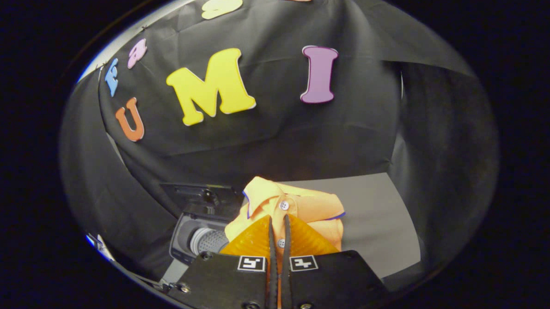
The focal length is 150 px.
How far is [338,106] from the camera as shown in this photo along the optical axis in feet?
1.835

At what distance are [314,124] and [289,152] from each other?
19.3 centimetres

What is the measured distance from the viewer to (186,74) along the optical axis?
18.41 inches

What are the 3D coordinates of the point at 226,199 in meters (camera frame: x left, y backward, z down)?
(0.167, -0.465, 0.175)

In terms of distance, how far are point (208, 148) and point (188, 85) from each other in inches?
14.72

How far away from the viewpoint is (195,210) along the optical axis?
0.517 m

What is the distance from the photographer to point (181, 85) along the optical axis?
0.497m

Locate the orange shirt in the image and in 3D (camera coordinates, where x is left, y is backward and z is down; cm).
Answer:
[296,208], at (-2.1, -14.2, 6.3)

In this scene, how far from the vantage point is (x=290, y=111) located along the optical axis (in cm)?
58.8

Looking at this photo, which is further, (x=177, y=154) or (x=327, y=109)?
(x=177, y=154)

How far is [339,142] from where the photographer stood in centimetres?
65.6

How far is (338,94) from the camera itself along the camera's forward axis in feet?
1.731

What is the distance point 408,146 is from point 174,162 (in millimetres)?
1253

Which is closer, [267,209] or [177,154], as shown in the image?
[267,209]

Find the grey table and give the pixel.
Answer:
[379,219]

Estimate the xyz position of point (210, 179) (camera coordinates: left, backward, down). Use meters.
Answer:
(0.392, -0.838, 0.173)

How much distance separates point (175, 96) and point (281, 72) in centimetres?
49.9

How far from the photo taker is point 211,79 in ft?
1.620

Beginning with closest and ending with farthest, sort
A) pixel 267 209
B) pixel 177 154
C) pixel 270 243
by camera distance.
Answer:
1. pixel 270 243
2. pixel 267 209
3. pixel 177 154
